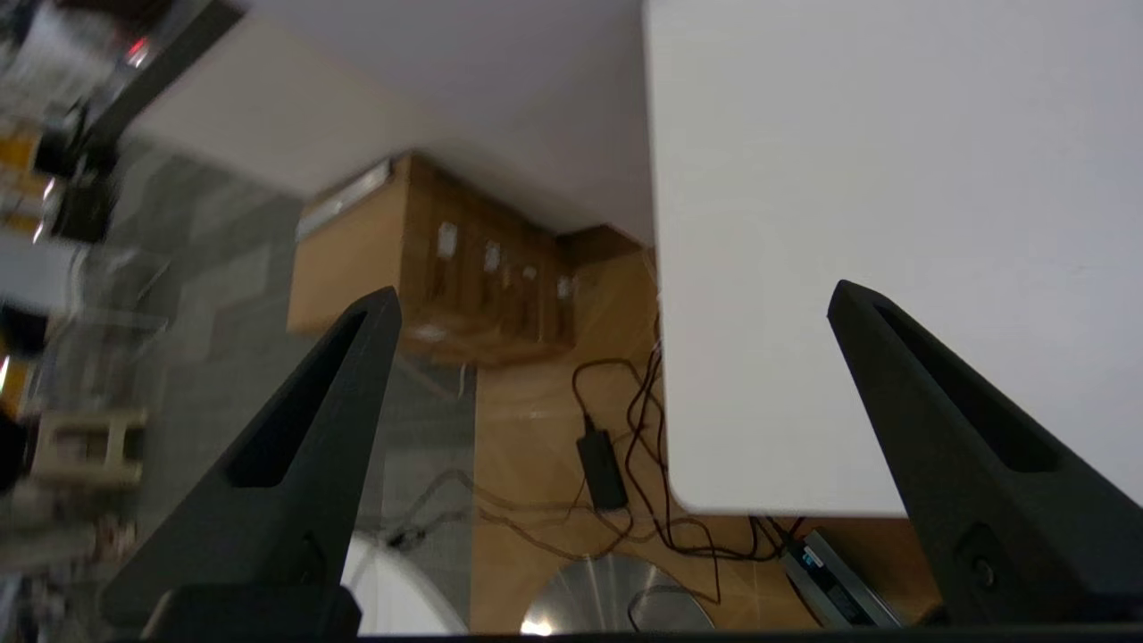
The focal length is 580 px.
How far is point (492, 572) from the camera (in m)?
1.59
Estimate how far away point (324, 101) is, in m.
0.99
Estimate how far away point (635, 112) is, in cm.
93.4
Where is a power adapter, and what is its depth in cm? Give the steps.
Pixel: (596, 452)
Edges: (585, 415), (612, 510)
Span in pixels = √((612 - 585)² + (510 - 415)²) = 99 px
True span ≈ 25.0 cm
Distance = focal length · true span / span in pixels = 580 · 25.0 / 99 = 146.5 cm
